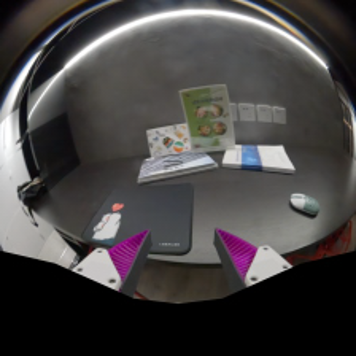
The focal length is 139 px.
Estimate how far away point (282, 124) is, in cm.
55.7
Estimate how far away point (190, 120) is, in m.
0.595
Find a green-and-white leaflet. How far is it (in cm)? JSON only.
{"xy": [204, 111], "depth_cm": 56.2}
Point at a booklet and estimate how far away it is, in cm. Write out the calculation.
Pixel: (175, 164)
Opposite edges: (140, 172), (210, 157)
Apparent span = √((210 − 140)² + (172 − 157)²) = 72 px
Real span ≈ 30.0 cm
Distance from the camera = focal length × real span / apparent span = 139 × 30.0 / 72 = 57.9 cm
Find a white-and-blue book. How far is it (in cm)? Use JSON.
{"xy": [258, 156], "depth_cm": 49.7}
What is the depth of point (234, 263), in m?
0.080
